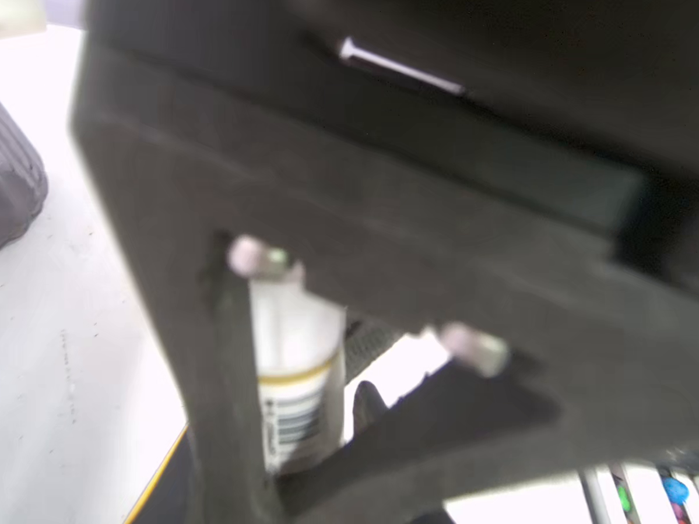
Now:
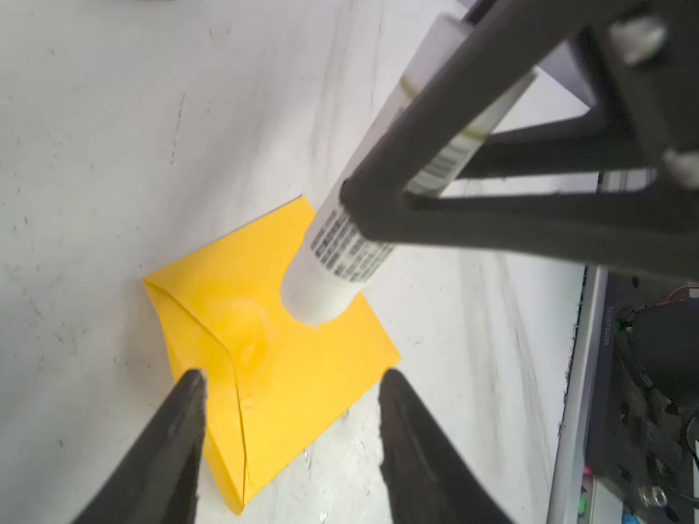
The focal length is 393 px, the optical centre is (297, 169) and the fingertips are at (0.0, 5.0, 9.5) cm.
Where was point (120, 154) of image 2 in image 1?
[12, 450]
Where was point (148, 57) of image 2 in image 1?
[13, 317]
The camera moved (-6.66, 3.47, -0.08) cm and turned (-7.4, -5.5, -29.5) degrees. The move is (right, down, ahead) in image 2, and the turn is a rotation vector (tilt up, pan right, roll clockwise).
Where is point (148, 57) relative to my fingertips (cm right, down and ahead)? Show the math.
Match in image 1: (13, 317)
Lens distortion: small
Without the rotation = (13, 317) rotated by (7.4, 5.5, 29.5) degrees = (49, 121)
Shift in x = 49 - 148 = -99 px
Pixels from centre = 49 - 297 = -248 px
Depth = (focal length * move right - pixels from centre * move ahead) / shift = (393 * (-6.66) - (-248) * (-0.08)) / (-99) = (-2617.38 - 19.84) / (-99) = -2637.22 / (-99) = 26.6 cm
Right of the camera ≈ -10.1 cm
Down from the camera ≈ -7.1 cm
From the fingertips = (right, down, depth) - fingertips = (-10.1, -7.1, 26.6) - (0.0, 5.0, 9.5) = (-10.1, -12.1, 17.1) cm
Between the fingers? no
